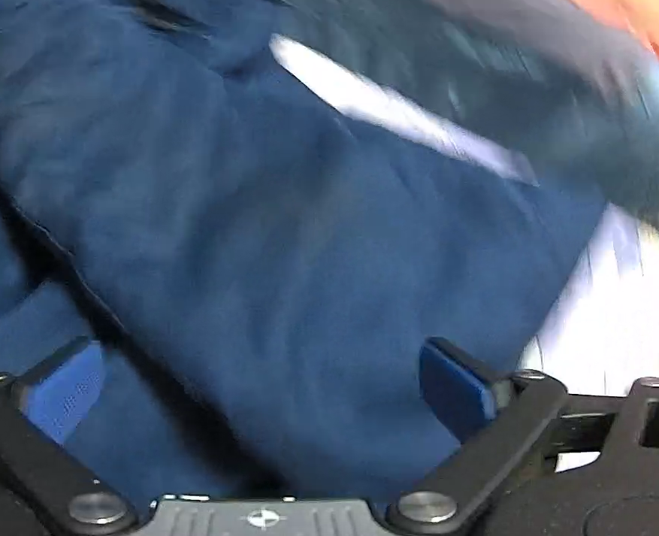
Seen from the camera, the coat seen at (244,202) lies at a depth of 28.9 centimetres.
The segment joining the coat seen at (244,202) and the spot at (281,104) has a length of 7.6 centimetres.
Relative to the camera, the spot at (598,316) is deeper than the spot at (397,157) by 6.1 centimetres.
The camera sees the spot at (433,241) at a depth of 31.4 centimetres.
